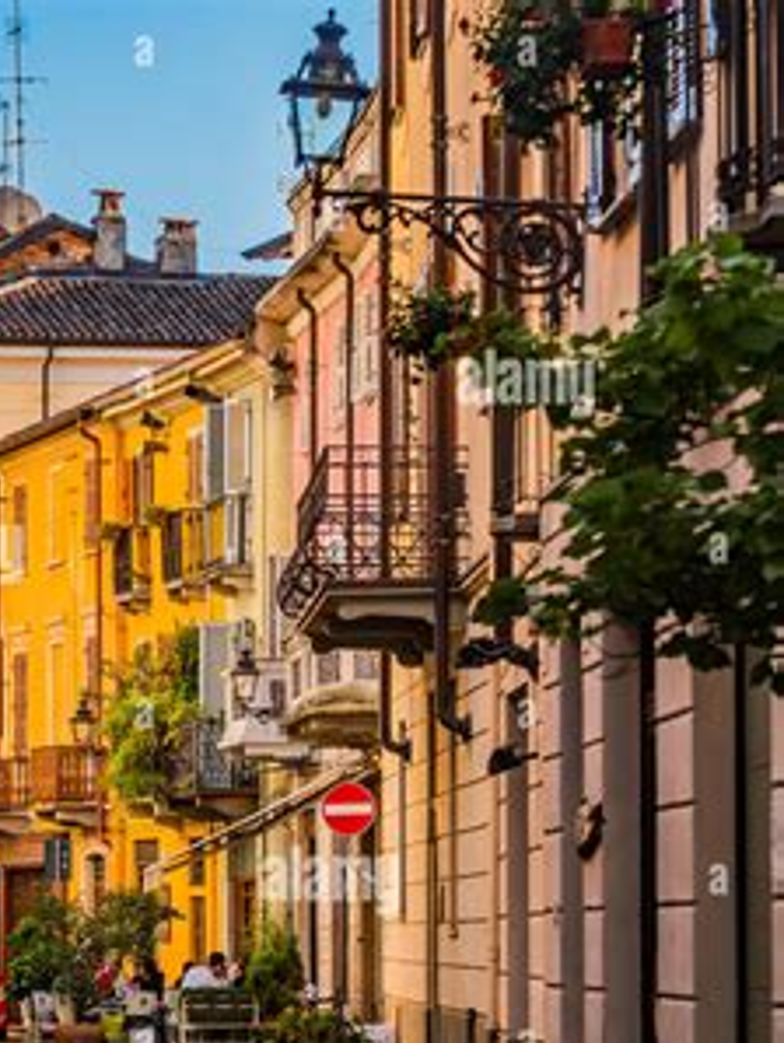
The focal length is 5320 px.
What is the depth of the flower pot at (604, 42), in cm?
1987.5
